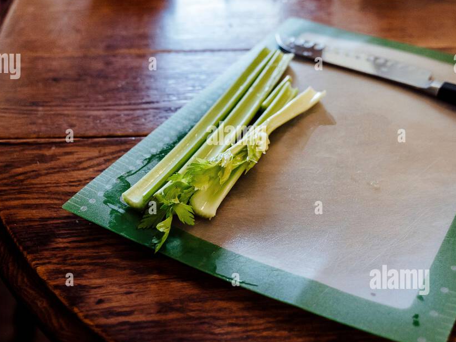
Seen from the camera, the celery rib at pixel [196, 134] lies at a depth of seven hundred twenty-nine millimetres.
